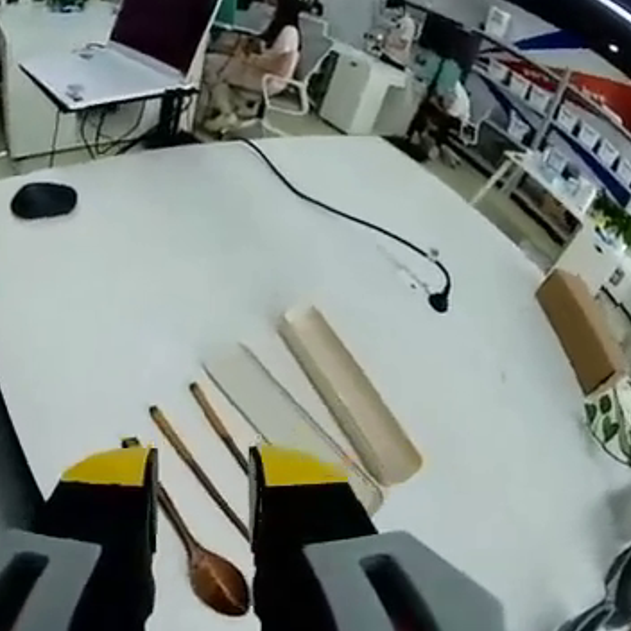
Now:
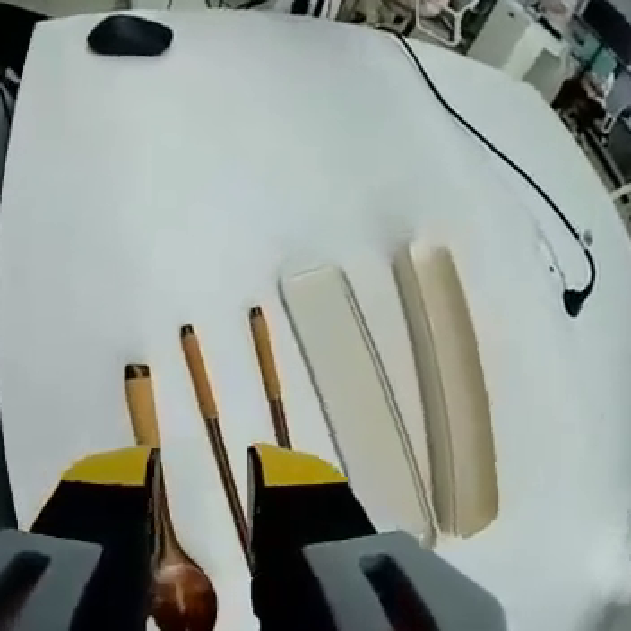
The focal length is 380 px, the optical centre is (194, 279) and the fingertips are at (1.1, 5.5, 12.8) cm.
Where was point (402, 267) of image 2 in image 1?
[284, 330]
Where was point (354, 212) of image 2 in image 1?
[241, 302]
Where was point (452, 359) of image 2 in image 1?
[342, 378]
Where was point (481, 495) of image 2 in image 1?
[403, 456]
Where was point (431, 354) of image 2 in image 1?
[324, 379]
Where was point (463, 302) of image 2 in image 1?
[336, 339]
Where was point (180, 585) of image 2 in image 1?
[214, 572]
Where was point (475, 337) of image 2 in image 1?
[354, 359]
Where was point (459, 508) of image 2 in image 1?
[389, 468]
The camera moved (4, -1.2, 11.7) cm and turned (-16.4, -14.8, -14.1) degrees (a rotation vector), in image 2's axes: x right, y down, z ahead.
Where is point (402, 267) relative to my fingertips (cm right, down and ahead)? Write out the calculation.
Same point in image 1: (284, 330)
Lens distortion: too large to triangulate
Estimated depth ≈ 27.8 cm
Right of the camera ≈ 17.0 cm
Down from the camera ≈ -1.0 cm
From the fingertips = (right, down, depth) - fingertips = (17.0, -1.0, 27.8) - (1.1, 5.5, 12.8) = (15.9, -6.5, 15.0) cm
Between the fingers? no
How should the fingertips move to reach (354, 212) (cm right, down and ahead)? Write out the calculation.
Same point in image 1: (241, 302)
Lens distortion: too large to triangulate
Estimated depth ≈ 30.6 cm
Right of the camera ≈ 13.8 cm
Down from the camera ≈ -5.9 cm
From the fingertips = (right, down, depth) - fingertips = (13.8, -5.9, 30.6) - (1.1, 5.5, 12.8) = (12.7, -11.4, 17.8) cm
Between the fingers? no
